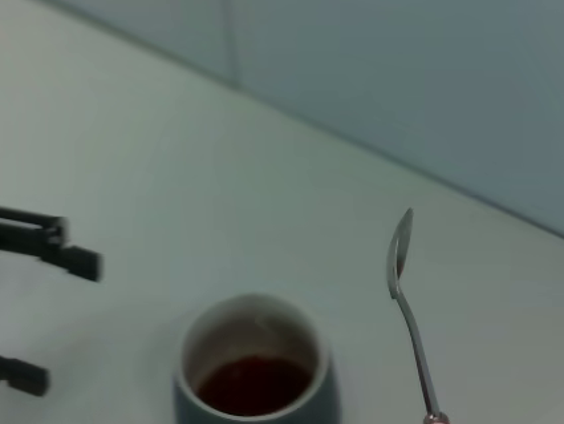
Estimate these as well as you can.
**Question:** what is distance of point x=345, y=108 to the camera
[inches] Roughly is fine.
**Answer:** 25 in, roughly.

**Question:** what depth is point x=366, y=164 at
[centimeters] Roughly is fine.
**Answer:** Its depth is about 66 cm.

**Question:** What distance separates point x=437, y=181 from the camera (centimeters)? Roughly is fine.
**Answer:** Estimated at 64 cm.

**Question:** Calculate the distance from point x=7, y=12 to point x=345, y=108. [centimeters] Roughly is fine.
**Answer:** About 42 cm apart.

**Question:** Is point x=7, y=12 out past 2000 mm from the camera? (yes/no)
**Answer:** No.

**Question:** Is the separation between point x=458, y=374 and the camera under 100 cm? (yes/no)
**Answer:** Yes.

